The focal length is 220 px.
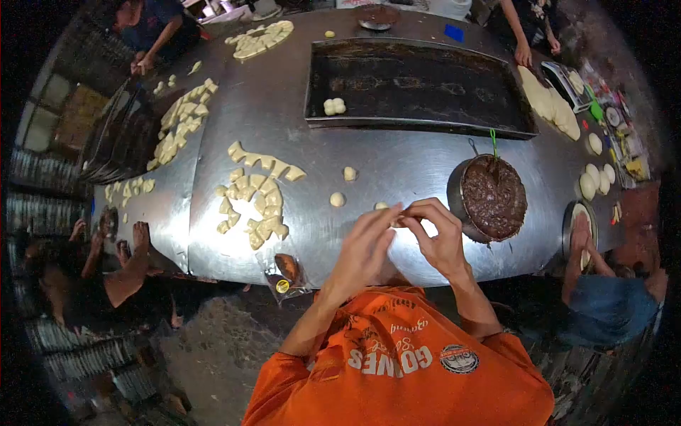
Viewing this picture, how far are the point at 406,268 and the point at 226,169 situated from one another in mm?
607

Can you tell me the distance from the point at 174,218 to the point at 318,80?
2.273ft

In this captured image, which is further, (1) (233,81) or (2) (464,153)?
(1) (233,81)

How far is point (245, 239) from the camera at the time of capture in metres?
0.572

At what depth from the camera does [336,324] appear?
1.359ft

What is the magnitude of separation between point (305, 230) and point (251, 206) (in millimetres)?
174

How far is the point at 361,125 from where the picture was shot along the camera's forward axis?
0.600m

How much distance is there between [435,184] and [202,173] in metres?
0.735

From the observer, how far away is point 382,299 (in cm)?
40.9

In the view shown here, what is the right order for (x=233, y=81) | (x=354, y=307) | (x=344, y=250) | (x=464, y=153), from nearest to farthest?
1. (x=344, y=250)
2. (x=354, y=307)
3. (x=464, y=153)
4. (x=233, y=81)

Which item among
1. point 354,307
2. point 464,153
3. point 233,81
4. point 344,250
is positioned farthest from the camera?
point 233,81

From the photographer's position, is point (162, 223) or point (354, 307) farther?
point (162, 223)

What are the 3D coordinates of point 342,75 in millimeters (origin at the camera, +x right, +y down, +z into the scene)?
(2, -473, 616)

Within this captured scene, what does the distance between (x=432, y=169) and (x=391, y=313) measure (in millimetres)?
407

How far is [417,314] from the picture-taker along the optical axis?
1.132ft

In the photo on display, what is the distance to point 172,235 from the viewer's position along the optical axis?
60.5cm

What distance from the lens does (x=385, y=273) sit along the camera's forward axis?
55.8cm

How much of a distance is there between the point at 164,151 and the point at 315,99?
648 millimetres

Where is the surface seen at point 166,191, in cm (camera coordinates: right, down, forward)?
(-67.1, -10.0, 63.1)

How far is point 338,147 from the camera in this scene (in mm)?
596

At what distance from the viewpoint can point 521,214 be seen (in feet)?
1.602

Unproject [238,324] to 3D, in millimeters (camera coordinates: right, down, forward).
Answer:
(-789, 814, 1390)

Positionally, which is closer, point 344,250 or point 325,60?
point 344,250
